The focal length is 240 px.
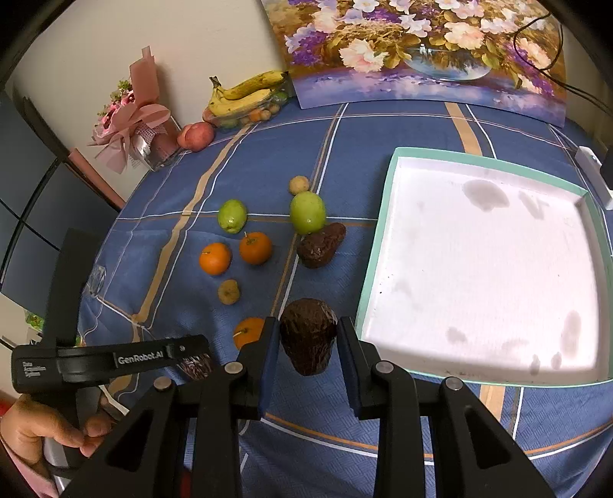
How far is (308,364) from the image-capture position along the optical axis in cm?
11.6

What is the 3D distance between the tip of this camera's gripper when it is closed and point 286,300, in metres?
0.10

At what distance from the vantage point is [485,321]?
15.1 centimetres

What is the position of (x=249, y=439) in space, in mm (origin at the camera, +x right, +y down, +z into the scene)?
(-50, 160, 163)

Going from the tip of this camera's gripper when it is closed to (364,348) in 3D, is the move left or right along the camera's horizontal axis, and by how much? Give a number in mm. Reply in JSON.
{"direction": "right", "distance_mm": 23}

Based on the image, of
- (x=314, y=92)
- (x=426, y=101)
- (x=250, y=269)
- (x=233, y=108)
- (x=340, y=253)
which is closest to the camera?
(x=340, y=253)

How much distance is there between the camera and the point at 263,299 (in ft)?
0.78

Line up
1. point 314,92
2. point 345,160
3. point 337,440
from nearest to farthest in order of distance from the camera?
point 337,440, point 345,160, point 314,92

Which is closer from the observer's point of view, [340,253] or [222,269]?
[340,253]

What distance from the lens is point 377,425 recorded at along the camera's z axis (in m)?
0.15

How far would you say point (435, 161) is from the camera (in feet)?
0.74

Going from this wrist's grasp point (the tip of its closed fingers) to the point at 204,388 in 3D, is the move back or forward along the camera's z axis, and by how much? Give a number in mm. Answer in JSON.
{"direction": "back", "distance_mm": 67}

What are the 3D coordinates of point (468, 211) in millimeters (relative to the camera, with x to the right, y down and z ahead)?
(172, -54, 200)

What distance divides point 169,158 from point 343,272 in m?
0.62

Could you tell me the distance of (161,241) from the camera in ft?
1.18

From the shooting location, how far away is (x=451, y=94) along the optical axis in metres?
0.28

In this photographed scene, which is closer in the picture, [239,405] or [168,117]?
[239,405]

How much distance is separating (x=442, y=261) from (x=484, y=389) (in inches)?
4.80

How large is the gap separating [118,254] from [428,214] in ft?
1.97

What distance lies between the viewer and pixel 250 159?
1.230 ft

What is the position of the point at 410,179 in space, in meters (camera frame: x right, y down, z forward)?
(0.123, -0.098, 0.243)

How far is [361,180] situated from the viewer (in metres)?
0.27

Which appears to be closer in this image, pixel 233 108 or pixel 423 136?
pixel 423 136

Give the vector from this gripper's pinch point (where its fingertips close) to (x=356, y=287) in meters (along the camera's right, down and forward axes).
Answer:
(0.046, -0.014, 0.082)

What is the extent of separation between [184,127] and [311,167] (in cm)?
45.3

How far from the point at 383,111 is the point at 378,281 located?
0.32 m

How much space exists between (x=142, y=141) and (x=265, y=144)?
0.34 metres
